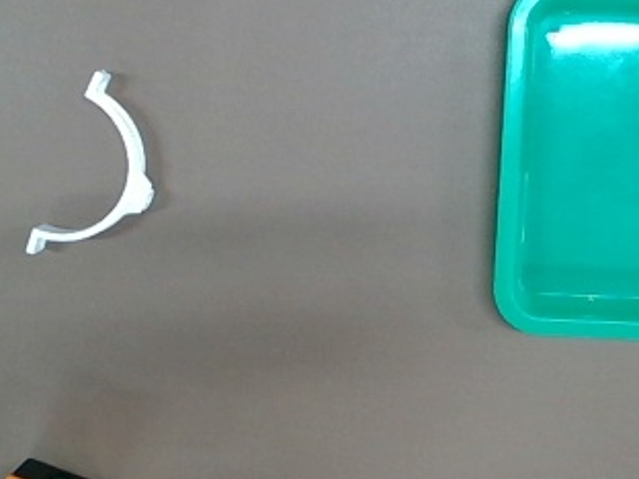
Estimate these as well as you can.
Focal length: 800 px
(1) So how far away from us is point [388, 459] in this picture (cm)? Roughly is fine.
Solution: 65 centimeters, roughly.
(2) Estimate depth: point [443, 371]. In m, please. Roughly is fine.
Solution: I'd estimate 0.63 meters.
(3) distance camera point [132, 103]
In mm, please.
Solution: Depth: 623 millimeters.
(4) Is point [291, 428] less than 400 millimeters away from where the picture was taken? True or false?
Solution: False.
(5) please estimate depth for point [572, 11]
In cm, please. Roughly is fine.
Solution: About 56 centimeters from the camera.
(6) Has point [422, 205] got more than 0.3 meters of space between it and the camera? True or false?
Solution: True.
